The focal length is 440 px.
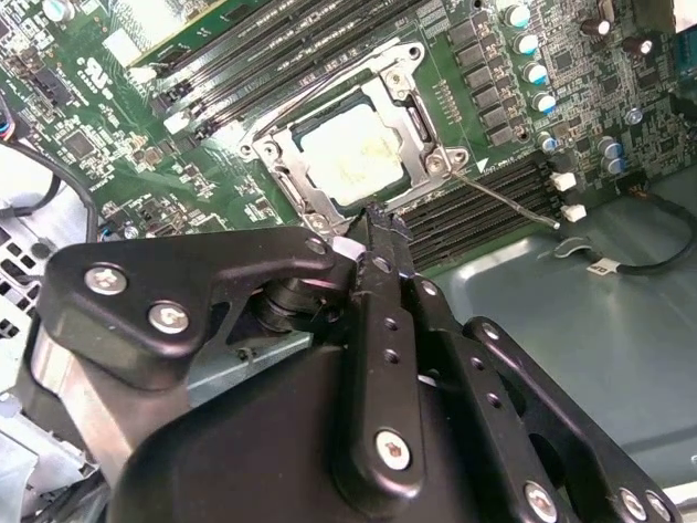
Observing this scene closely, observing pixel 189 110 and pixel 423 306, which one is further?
pixel 189 110

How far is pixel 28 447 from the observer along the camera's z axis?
0.23m

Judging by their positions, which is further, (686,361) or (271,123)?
(271,123)

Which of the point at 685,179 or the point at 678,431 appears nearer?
the point at 678,431

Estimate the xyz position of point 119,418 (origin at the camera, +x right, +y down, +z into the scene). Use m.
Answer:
(-0.033, 0.023, 0.062)

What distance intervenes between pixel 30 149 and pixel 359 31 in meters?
0.17

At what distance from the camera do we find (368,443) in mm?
61

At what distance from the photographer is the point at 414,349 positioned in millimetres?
88

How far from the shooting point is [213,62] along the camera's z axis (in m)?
0.20

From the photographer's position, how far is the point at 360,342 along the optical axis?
3.26 inches

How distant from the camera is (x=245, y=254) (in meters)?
0.09

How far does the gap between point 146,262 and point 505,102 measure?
7.35 inches

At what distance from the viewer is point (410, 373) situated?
81 millimetres

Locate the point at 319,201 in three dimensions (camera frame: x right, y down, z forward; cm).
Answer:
(-1.5, -3.1, 23.1)

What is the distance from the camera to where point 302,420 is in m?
0.07

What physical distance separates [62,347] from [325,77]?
17.1 cm

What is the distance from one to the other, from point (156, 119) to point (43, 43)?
5.6 centimetres
